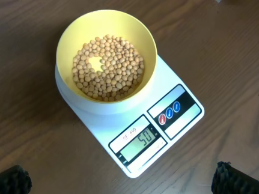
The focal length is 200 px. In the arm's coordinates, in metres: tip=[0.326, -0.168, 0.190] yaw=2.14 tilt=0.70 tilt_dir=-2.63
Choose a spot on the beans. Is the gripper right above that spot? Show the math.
Beans: at (115, 67)
Where the gripper would land: (115, 164)
Offset right in the picture ≈ -0.002 m
Offset up in the picture ≈ 0.128 m
Picture right, in the arm's axes = (cos(yaw), sin(yaw)) = (cos(2.14), sin(2.14)) = (-0.539, 0.842)
Picture up, in the arm's axes = (-sin(yaw), cos(yaw)) = (-0.842, -0.539)
Move = offset right × picture right + offset up × picture up = -0.002 × (-0.539, 0.842) + 0.128 × (-0.842, -0.539) = (-0.107, -0.071) m
New position = tip + move = (0.326, -0.168) + (-0.107, -0.071) = (0.219, -0.239) m
Distance to move = √((-0.107)² + (-0.071)²) = 0.128 m
Lined up (within 0.02 m)? 0.128 ≥ 0.02, so no
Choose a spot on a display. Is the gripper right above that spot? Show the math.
Display: at (140, 139)
Where the gripper would land: (115, 164)
Offset right in the picture ≈ 0.034 m
Offset up in the picture ≈ 0.034 m
Picture right, in the arm's axes = (cos(yaw), sin(yaw)) = (cos(2.14), sin(2.14)) = (-0.539, 0.842)
Picture up, in the arm's axes = (-sin(yaw), cos(yaw)) = (-0.842, -0.539)
Move = offset right × picture right + offset up × picture up = 0.034 × (-0.539, 0.842) + 0.034 × (-0.842, -0.539) = (-0.047, 0.010) m
New position = tip + move = (0.326, -0.168) + (-0.047, 0.010) = (0.279, -0.158) m
Distance to move = √((-0.047)² + 0.010²) = 0.048 m
Lined up (within 0.02 m)? 0.048 ≥ 0.02, so no
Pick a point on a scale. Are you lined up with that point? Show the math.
Scale: at (99, 122)
Where the gripper would land: (115, 164)
Offset right in the picture ≈ -0.022 m
Offset up in the picture ≈ 0.056 m
Picture right, in the arm's axes = (cos(yaw), sin(yaw)) = (cos(2.14), sin(2.14)) = (-0.539, 0.842)
Picture up, in the arm's axes = (-sin(yaw), cos(yaw)) = (-0.842, -0.539)
Move = offset right × picture right + offset up × picture up = -0.022 × (-0.539, 0.842) + 0.056 × (-0.842, -0.539) = (-0.035, -0.049) m
New position = tip + move = (0.326, -0.168) + (-0.035, -0.049) = (0.291, -0.217) m
Distance to move = √((-0.035)² + (-0.049)²) = 0.060 m
Lined up (within 0.02 m)? 0.060 ≥ 0.02, so no
